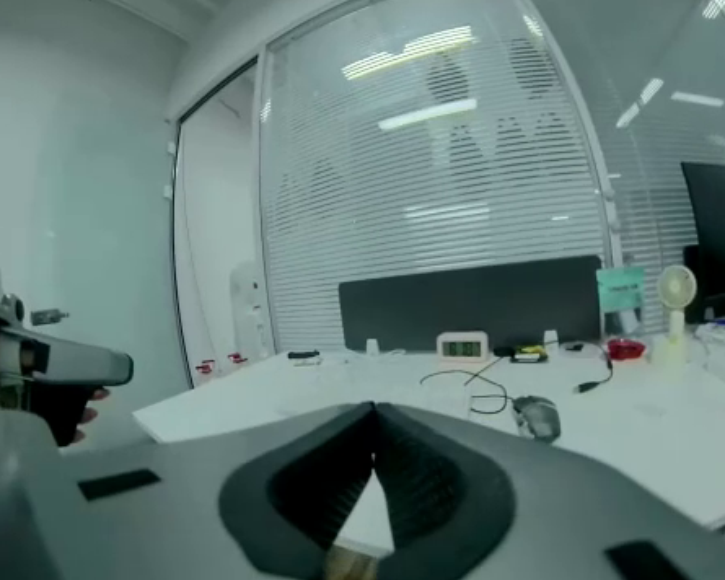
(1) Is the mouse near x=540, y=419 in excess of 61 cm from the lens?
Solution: nope
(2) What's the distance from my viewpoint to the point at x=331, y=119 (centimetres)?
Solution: Roughly 87.8 cm from the viewpoint.
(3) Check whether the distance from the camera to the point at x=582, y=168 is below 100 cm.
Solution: yep
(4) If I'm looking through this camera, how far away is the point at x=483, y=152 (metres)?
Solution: I'd say 0.659 m.
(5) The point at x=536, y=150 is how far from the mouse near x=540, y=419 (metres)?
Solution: approx 0.744 m
